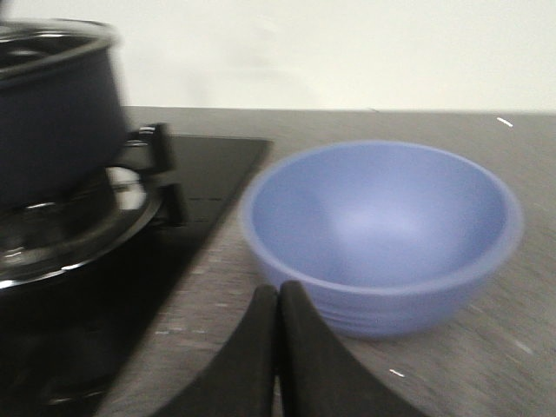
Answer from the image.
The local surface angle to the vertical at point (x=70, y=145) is 2 deg.
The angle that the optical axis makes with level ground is 34 deg.
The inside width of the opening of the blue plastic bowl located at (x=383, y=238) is 14.2cm.
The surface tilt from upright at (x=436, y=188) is 18 deg.
